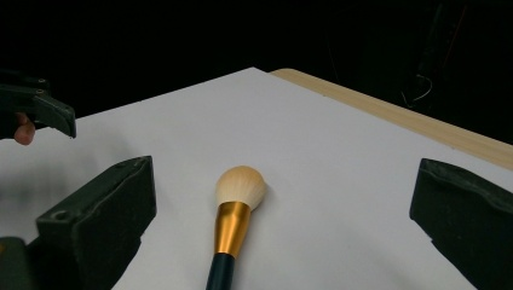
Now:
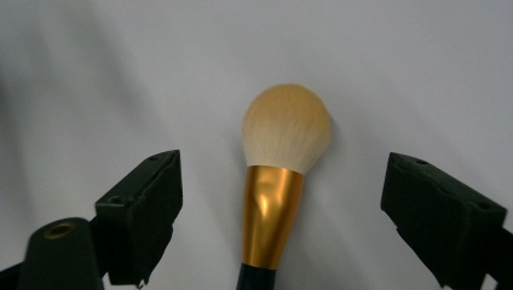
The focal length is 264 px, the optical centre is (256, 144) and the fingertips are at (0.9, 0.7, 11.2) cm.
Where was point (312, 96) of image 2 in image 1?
[253, 168]
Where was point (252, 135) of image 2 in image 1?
[219, 189]
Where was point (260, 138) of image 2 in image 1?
[224, 188]
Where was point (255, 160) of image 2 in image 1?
[222, 200]
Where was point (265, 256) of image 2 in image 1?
[230, 247]
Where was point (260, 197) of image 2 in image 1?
[224, 217]
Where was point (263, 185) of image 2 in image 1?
[225, 210]
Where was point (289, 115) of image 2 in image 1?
[239, 175]
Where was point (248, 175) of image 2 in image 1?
[218, 210]
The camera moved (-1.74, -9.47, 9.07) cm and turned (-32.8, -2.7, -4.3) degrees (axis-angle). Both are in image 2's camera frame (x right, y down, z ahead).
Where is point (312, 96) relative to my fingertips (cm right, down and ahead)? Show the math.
In image 1: (253, 168)
Lens distortion: small
Without the rotation = (253, 168) rotated by (32.8, 2.7, 4.3) degrees = (271, 6)
Shift in y = 6 - 96 = -90 px
Pixels from centre = 6 - 144 = -138 px
Depth = (focal length * move down - pixels from centre * move ahead) / shift = (264 * (-9.47) - (-138) * 9.07) / (-90) = (-2500.08 - (-1251.66)) / (-90) = -1248.42 / (-90) = 13.9 cm
Right of the camera = (x - centre x) * depth / focal length = (312 - 256) * 13.9 / 264 = 2.9 cm
Down from the camera = (y - centre y) * depth / focal length = (96 - 144) * 13.9 / 264 = -2.5 cm
Offset = (right, down, depth) - fingertips = (2.9, -2.5, 13.9) - (0.9, 0.7, 11.2) = (2.0, -3.2, 2.7) cm
Between the fingers? no
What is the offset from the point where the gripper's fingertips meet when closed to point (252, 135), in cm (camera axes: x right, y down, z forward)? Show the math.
In image 1: (219, 189)
Lens distortion: small
Without the rotation = (219, 189) rotated by (32.8, 2.7, 4.3) degrees = (232, 29)
Shift in y = 29 - 135 = -106 px
Pixels from centre = 29 - 144 = -115 px
Depth = (focal length * move down - pixels from centre * move ahead) / shift = (264 * (-9.47) - (-115) * 9.07) / (-106) = (-2500.08 - (-1043.05)) / (-106) = -1457.03 / (-106) = 13.7 cm
Right of the camera = (x - centre x) * depth / focal length = (252 - 256) * 13.7 / 264 = -0.2 cm
Down from the camera = (y - centre y) * depth / focal length = (135 - 144) * 13.7 / 264 = -0.5 cm
Offset = (right, down, depth) - fingertips = (-0.2, -0.5, 13.7) - (0.9, 0.7, 11.2) = (-1.1, -1.2, 2.5) cm
Between the fingers? no
